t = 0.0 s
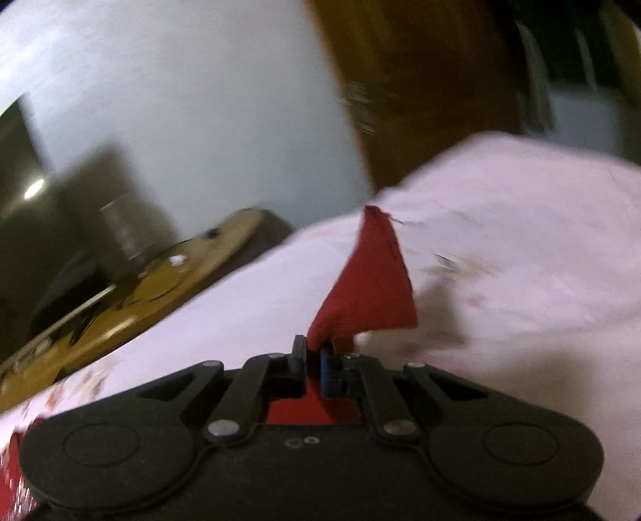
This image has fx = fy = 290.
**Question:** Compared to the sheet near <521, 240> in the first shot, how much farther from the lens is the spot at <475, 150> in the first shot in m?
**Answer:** 0.189

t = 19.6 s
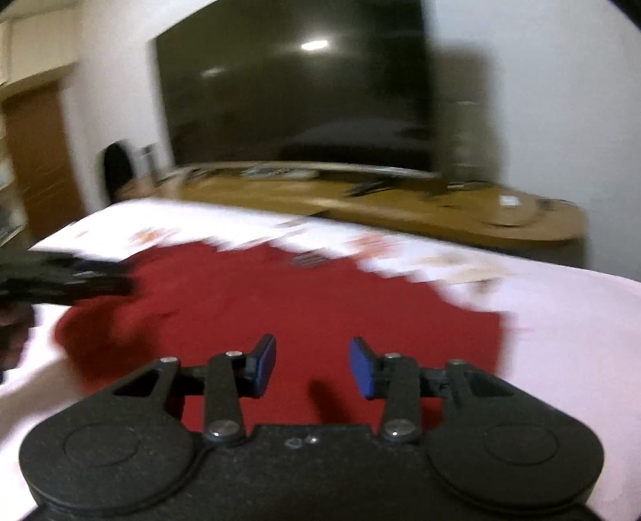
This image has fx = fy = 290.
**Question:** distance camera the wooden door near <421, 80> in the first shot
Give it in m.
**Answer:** 0.875

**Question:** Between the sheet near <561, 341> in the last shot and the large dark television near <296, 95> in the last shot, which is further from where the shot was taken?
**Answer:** large dark television

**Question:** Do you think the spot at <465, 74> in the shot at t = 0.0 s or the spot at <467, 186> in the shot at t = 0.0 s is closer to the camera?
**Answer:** spot at <467, 186> in the shot at t = 0.0 s

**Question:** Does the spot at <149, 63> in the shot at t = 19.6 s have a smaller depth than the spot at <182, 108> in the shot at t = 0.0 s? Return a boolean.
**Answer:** False

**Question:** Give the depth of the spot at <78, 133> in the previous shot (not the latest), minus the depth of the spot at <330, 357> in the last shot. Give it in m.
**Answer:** 0.521

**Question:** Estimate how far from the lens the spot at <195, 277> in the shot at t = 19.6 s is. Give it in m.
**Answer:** 0.320

